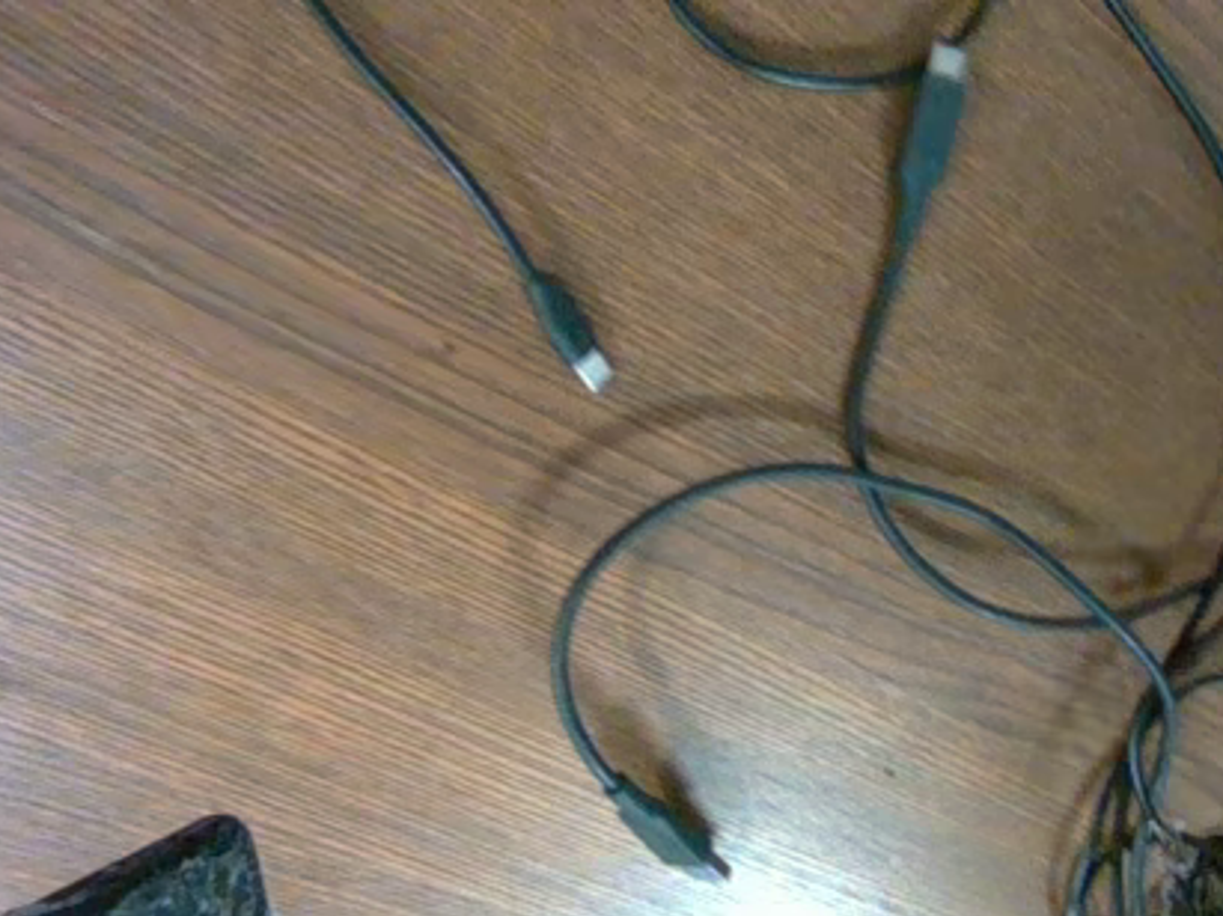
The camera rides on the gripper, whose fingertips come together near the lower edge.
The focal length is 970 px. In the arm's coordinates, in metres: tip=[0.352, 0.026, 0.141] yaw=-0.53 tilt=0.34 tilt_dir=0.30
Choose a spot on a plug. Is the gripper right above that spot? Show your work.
Plug: at (671, 828)
Where the gripper would land: (598, 550)
Offset right in the image ~ 0.017 m
Offset up in the image ~ -0.078 m
Image right, in the arm's axes = (cos(yaw), sin(yaw)) = (cos(-0.53), sin(-0.53)) = (0.863, -0.506)
Image up, in the arm's axes = (-sin(yaw), cos(yaw)) = (0.506, 0.863)
Move = offset right * image right + offset up * image up = 0.017 * (0.863, -0.506) + (-0.078) * (0.506, 0.863) = (-0.025, -0.076) m
New position = tip + move = (0.352, 0.026) + (-0.025, -0.076) = (0.327, -0.050) m
Distance to move = sqrt((-0.025)**2 + (-0.076)**2) = 0.080 m
Lined up (within 0.02 m)? 0.080 >= 0.02, so no
